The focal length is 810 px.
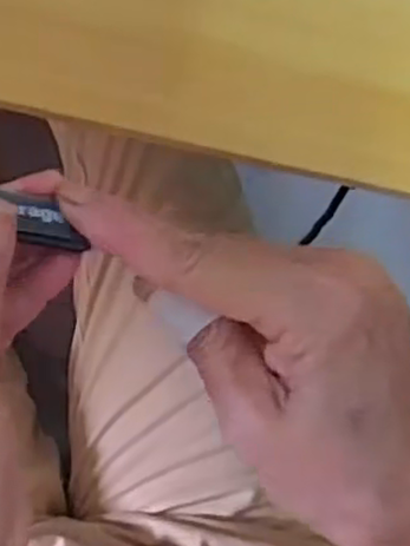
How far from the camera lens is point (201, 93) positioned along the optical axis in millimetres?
329

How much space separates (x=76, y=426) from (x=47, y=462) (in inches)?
1.05

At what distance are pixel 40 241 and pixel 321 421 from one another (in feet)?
0.30

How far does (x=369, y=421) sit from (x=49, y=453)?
1.008ft

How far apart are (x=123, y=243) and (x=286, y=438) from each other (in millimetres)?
68

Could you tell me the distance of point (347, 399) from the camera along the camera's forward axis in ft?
0.70

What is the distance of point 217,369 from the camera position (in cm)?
22.9

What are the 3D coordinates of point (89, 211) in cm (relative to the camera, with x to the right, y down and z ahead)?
(-3.3, -1.8, 22.8)

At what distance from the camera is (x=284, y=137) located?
0.34 meters

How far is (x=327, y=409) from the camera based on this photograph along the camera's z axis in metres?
0.21

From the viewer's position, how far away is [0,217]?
0.677ft

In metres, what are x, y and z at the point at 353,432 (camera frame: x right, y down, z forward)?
(0.038, 0.041, 0.216)

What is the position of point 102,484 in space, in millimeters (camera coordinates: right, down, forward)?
(-58, 118, 455)

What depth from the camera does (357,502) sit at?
0.22 meters

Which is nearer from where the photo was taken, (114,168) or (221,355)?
(221,355)

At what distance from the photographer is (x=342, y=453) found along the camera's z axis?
0.22 meters

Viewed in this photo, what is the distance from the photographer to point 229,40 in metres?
0.33

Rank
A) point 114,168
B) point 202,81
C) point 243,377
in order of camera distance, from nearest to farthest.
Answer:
point 243,377 → point 202,81 → point 114,168

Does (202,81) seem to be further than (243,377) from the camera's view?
Yes

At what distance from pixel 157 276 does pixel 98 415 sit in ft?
0.87

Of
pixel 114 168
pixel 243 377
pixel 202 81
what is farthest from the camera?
pixel 114 168

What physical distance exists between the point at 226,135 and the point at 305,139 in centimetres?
3.4
